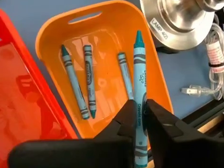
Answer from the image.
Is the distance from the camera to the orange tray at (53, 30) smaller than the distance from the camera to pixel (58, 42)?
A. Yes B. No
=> A
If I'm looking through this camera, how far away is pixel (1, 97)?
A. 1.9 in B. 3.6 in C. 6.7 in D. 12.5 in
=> C
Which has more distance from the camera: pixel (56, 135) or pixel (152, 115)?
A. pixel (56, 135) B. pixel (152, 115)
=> A
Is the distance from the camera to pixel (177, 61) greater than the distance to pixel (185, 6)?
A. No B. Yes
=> B
